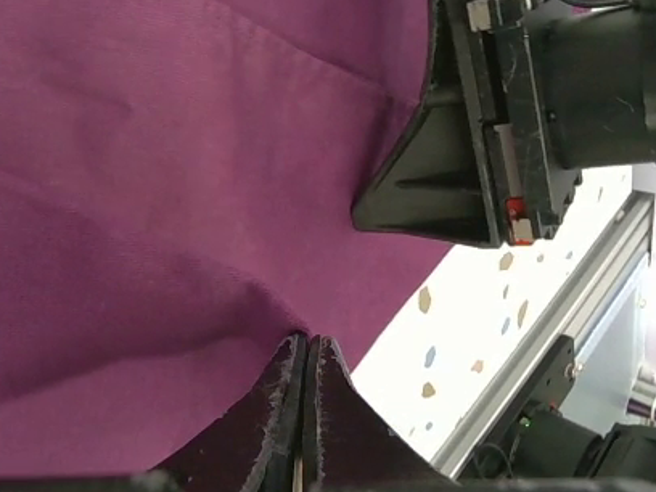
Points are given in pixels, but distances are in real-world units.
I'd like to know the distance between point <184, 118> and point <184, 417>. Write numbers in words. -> Eleven centimetres.
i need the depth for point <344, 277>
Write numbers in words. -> Thirty-one centimetres.
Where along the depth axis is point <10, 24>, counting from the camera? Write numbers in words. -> Seventeen centimetres.
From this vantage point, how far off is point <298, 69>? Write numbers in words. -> Twenty-five centimetres.
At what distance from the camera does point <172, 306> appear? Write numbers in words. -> Twenty-two centimetres.
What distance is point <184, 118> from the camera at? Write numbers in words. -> Twenty-one centimetres.
